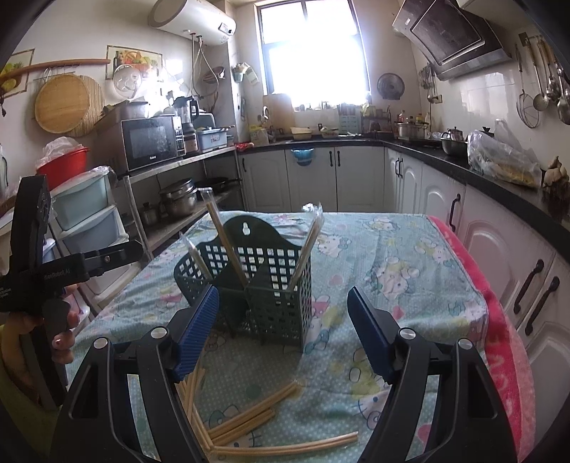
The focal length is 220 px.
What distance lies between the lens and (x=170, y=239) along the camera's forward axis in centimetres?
124.0

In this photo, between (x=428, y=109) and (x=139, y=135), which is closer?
(x=139, y=135)

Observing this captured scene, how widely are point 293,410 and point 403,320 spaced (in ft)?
0.66

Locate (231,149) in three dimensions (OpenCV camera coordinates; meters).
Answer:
(-0.435, -0.717, 1.722)

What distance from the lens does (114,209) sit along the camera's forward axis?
0.78 metres

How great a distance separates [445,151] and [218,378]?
116.3 cm

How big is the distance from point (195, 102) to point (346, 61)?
5.495ft

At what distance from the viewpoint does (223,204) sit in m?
1.90

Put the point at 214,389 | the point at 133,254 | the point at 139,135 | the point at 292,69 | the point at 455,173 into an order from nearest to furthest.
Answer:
the point at 133,254 < the point at 214,389 < the point at 455,173 < the point at 139,135 < the point at 292,69

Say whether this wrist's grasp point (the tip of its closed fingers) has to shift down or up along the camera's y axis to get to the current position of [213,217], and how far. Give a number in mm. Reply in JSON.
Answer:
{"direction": "up", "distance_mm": 60}

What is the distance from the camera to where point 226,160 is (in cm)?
186.5

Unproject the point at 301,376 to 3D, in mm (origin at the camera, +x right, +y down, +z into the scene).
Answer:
(22, 176, 227)

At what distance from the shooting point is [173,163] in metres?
1.08

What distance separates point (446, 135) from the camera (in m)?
0.82

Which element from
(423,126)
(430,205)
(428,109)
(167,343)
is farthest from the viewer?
(428,109)

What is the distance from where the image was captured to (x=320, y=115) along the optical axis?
203.4cm

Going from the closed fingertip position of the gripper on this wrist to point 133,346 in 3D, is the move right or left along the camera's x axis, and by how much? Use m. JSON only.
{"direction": "left", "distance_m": 0.063}

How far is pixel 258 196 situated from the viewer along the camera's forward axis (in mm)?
1994

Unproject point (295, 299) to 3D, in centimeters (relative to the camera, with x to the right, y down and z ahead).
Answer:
(1.3, 7.0, 22.8)

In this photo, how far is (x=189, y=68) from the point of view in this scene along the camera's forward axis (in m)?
1.49

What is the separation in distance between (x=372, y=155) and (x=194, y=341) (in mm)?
1822

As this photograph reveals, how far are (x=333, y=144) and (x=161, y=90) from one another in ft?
4.86

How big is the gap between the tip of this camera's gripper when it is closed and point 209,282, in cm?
16.2

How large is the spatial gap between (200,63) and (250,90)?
68.2 centimetres

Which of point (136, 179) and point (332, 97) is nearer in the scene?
point (136, 179)

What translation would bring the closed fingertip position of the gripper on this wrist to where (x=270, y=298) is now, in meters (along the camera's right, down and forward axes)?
(-0.015, 0.035, 0.108)

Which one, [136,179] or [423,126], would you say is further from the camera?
[423,126]
